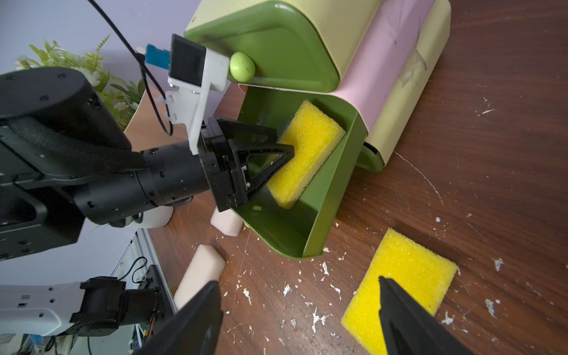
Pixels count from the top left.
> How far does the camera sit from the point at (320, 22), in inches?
I'd say 4.9 in.
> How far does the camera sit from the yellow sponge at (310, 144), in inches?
I'd say 9.8 in.
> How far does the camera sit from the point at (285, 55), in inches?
I'd say 6.1 in.
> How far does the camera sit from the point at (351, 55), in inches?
I'd say 6.0 in.
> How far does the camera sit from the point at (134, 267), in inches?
I'd say 24.7 in.
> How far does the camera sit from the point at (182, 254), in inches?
I'd say 19.6 in.
